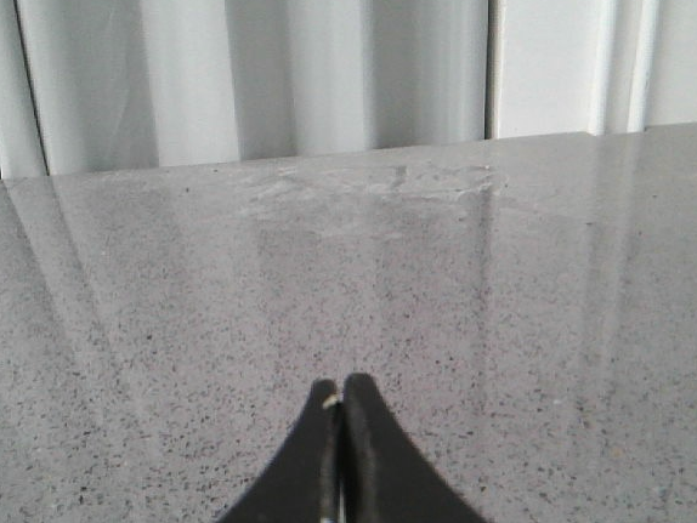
sensor-to-point at 632,322 distance: 33 cm
farther from lens, the point at 547,307 or the point at 276,87: The point at 276,87
the point at 107,464 camera depth: 25 cm
the point at 12,183 camera depth: 67 cm
